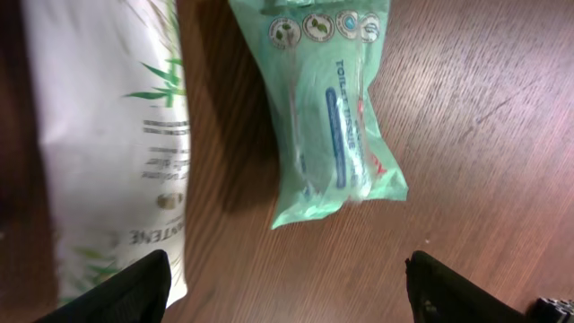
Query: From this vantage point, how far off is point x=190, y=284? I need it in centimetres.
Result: In camera coordinates, point x=190, y=284 has a depth of 18.9 cm.
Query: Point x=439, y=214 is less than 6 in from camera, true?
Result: no
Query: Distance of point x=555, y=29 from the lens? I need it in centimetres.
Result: Looking through the camera, point x=555, y=29 is about 20.1 cm away.
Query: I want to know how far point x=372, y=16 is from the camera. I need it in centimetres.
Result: Along the camera's viewing axis, point x=372, y=16 is 12.7 cm out.
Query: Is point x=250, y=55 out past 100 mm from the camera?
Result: yes
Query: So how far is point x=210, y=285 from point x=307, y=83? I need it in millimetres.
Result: The Euclidean distance from point x=210, y=285 to point x=307, y=83 measures 147 mm.
